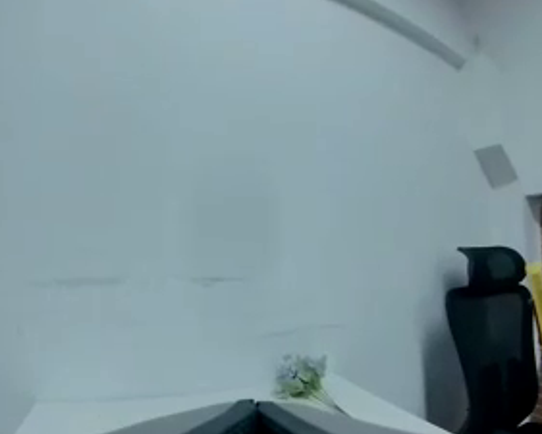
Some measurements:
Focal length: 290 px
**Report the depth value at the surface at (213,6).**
32.7in

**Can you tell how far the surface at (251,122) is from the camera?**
32.0in

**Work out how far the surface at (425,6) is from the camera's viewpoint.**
50.6in

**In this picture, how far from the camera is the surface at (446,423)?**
39.8in

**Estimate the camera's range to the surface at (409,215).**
40.4in

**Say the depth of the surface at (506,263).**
38.2in

